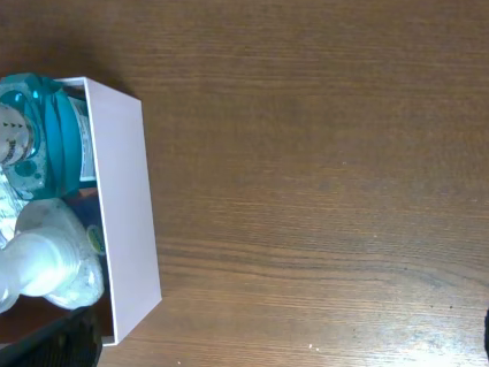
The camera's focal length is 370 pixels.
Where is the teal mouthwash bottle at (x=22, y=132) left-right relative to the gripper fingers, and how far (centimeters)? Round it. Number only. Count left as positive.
+14
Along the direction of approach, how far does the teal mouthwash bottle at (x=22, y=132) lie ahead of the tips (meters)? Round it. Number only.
0.12
